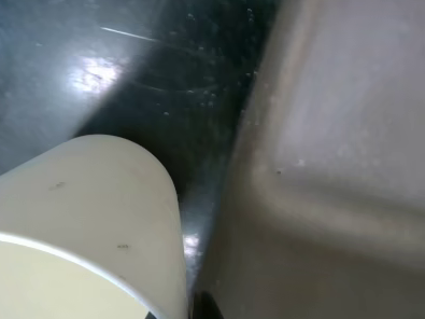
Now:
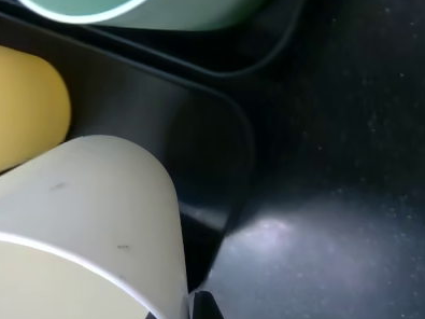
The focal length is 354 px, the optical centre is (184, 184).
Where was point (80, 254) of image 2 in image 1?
on the gripper
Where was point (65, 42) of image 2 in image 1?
out of view
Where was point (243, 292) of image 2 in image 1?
out of view
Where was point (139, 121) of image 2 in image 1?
out of view
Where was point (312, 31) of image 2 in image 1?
out of view
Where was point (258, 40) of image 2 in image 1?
out of view
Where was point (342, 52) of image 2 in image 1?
out of view
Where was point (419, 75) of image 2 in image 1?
out of view
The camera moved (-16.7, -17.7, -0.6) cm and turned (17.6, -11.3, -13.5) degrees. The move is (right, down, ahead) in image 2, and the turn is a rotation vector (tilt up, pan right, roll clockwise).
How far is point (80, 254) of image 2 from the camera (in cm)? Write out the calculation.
Same point in image 1: it moves with the camera, so can't triangulate
Depth ≈ 6.2 cm
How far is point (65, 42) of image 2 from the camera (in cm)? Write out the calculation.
Same point in image 1: out of view, so can't triangulate
Depth ≈ 18.3 cm
